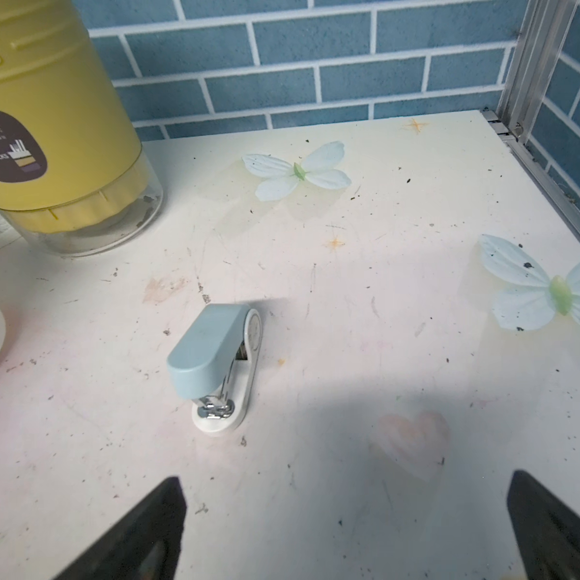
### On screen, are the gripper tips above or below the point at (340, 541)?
above

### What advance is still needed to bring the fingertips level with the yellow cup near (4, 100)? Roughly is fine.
14 cm

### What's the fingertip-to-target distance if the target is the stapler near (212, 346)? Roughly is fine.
9 cm

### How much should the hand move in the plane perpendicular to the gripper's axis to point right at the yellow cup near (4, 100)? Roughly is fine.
18 cm left, 10 cm up

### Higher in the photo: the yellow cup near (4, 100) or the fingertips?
the yellow cup near (4, 100)

